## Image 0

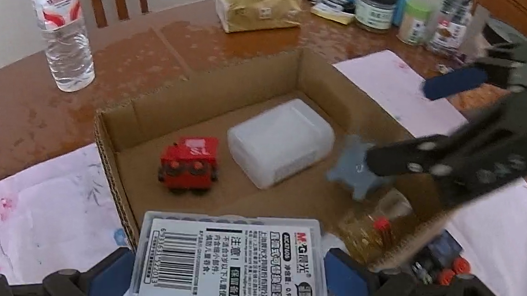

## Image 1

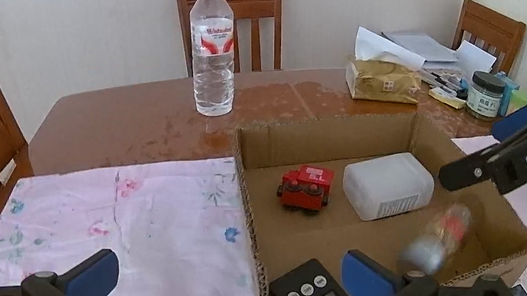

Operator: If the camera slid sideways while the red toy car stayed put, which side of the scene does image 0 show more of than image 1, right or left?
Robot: right
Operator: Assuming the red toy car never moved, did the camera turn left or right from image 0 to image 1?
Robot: left
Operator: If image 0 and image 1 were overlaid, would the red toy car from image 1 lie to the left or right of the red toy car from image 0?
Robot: right
